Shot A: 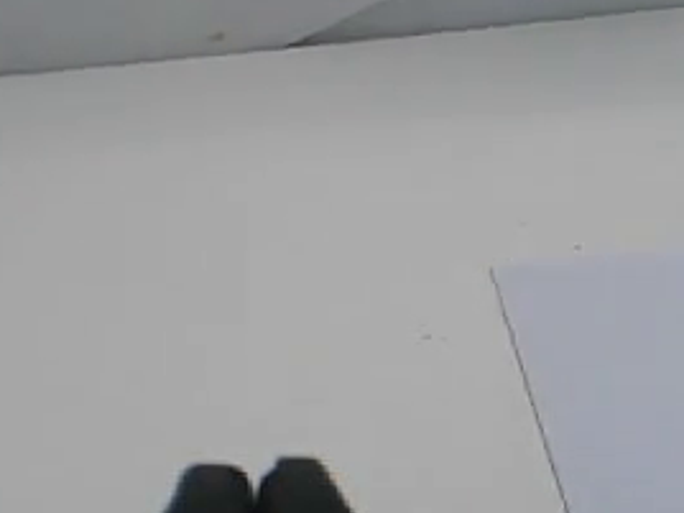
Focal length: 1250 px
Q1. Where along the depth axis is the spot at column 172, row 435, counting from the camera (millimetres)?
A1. 426mm

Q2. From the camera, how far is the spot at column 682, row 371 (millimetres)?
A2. 438mm

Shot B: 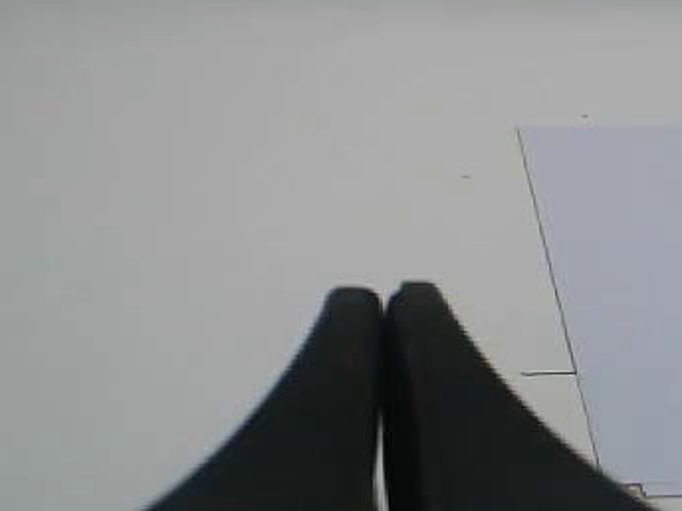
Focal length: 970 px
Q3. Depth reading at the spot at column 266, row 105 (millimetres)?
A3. 515mm

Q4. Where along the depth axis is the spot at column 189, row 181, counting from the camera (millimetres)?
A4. 467mm

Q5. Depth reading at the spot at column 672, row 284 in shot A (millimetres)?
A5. 482mm

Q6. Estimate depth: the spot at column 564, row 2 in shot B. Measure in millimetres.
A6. 596mm

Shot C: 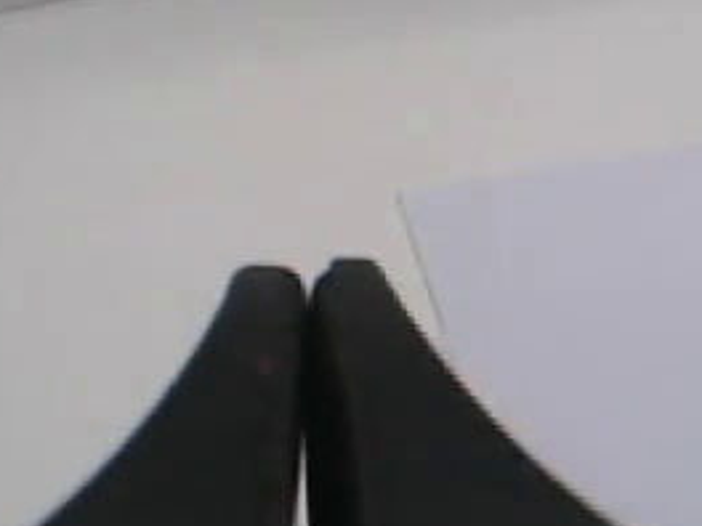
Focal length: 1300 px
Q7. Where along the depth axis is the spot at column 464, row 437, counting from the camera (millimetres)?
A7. 89mm

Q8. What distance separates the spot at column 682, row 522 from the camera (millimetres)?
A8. 386mm

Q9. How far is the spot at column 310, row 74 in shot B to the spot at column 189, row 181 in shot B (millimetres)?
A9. 111mm

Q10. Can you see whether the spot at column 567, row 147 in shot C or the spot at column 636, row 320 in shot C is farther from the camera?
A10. the spot at column 567, row 147 in shot C

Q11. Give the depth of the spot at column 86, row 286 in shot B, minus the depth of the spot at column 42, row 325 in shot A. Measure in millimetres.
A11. -73mm

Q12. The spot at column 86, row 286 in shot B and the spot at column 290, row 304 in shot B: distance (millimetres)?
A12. 86mm

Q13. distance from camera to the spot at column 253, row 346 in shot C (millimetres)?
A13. 100mm

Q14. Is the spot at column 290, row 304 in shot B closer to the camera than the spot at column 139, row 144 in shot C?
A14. yes

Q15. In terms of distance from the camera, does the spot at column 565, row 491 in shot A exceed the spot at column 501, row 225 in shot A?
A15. no

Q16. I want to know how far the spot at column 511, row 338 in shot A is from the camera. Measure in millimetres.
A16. 460mm

